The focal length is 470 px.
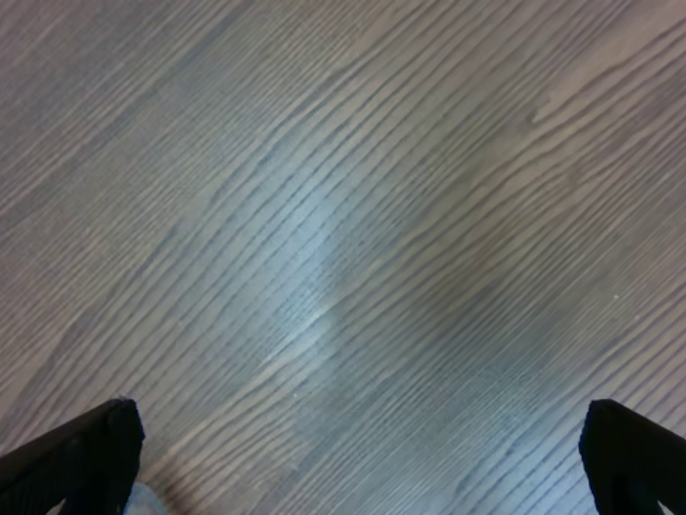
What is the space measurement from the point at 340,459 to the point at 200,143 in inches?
10.15

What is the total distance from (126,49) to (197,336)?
0.724 feet

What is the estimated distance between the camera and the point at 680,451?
0.067 metres

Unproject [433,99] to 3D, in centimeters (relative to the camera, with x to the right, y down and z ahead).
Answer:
(6.6, -11.5, 33.6)

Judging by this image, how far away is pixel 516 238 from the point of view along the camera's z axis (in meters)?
0.336

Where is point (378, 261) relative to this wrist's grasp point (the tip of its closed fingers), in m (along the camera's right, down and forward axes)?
(0.024, -0.032, 0.247)

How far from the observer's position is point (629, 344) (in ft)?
1.098

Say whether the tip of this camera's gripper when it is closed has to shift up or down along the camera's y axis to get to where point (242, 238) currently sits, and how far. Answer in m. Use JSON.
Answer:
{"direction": "up", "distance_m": 0.049}

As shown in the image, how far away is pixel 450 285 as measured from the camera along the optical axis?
0.340 m

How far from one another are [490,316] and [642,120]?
180 millimetres

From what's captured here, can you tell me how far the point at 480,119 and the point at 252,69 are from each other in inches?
6.76

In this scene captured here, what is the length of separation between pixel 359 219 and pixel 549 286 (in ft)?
0.486

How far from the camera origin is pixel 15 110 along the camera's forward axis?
13.86 inches

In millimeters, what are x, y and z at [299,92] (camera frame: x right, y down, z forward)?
(-32, -121, 341)

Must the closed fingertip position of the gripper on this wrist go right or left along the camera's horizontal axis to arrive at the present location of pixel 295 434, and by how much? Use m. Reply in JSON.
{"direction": "left", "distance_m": 0.038}

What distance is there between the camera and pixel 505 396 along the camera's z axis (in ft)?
1.116

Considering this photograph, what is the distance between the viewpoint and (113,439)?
88mm

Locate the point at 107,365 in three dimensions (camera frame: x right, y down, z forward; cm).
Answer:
(-17.8, 8.2, 35.4)

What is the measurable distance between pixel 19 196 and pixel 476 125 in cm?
34.7

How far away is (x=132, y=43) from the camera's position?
34.6cm

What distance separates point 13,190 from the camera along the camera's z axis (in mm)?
354

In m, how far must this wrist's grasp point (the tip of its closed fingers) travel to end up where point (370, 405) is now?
0.262
